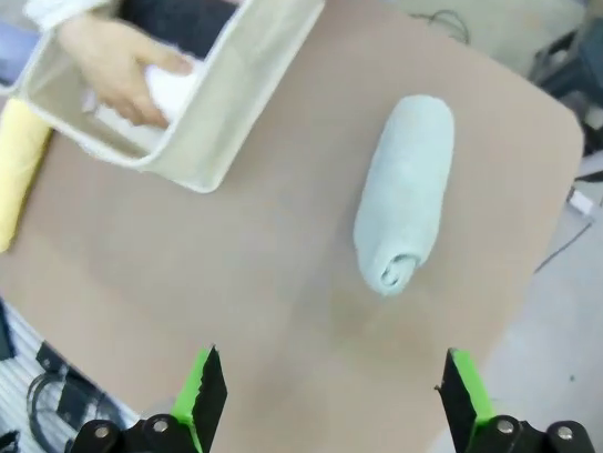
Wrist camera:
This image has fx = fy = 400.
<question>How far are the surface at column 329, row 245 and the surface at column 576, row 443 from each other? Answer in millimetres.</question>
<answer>361 millimetres.</answer>
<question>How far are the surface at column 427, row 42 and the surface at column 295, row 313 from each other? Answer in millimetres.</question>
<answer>349 millimetres.</answer>
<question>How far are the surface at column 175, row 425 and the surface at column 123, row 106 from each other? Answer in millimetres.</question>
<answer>394 millimetres.</answer>
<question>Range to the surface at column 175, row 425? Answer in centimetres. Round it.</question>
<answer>9 centimetres.</answer>
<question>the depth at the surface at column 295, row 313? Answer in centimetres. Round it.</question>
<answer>43 centimetres.</answer>
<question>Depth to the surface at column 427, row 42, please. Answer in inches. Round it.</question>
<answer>17 inches.</answer>
